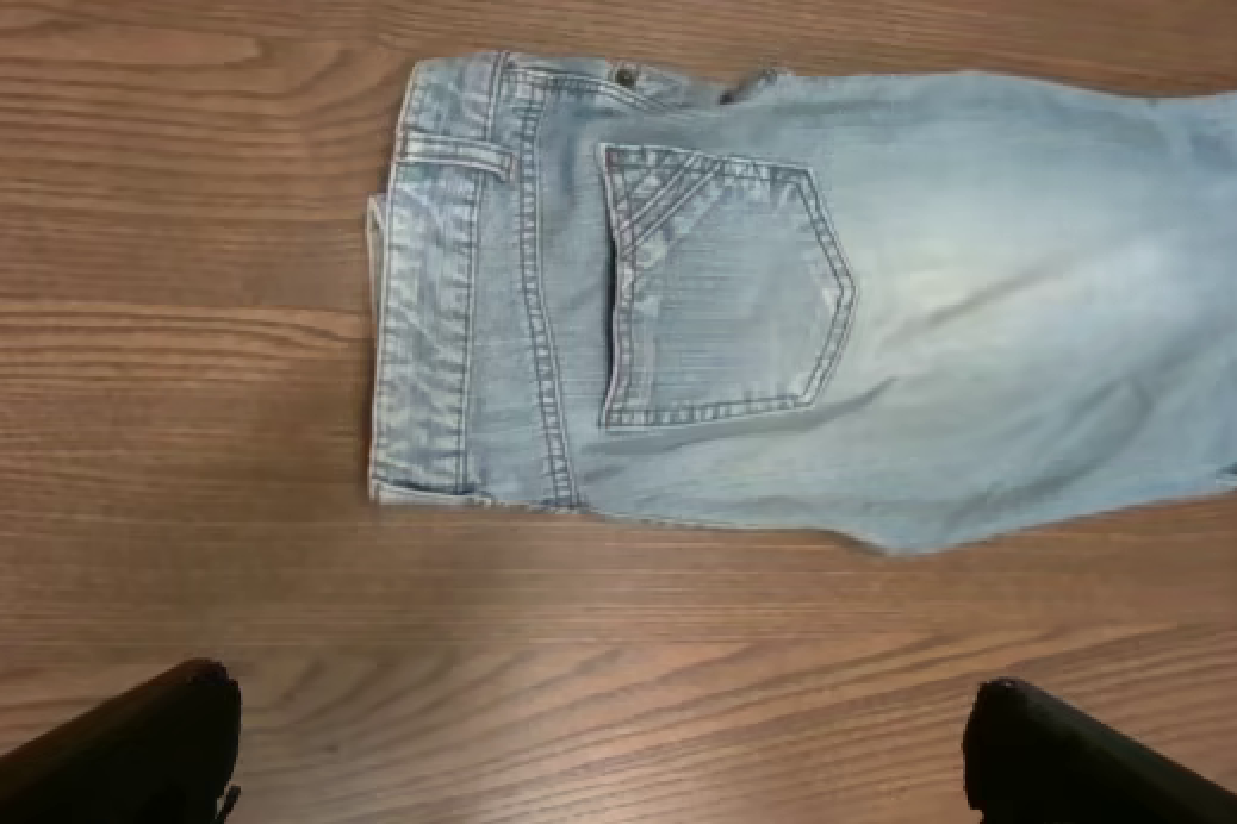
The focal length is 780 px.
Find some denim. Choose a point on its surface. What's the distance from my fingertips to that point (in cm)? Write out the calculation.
Where the fingertips would meet: at (601, 704), depth ≈ 9.5 cm
Denim: at (916, 310), depth ≈ 39.5 cm
Forward = object depth - fingertip depth = 39.5 - 9.5 = 30.0 cm
Right of the fingertips ≈ 15.8 cm
Down from the fingertips ≈ -9.5 cm
Total distance = √(forward² + right² + down²) = √(30.0² + 15.8² + (-9.5)²) = 35.2 cm
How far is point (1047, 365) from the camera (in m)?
0.424
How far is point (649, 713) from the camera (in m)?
0.391
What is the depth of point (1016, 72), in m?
0.421
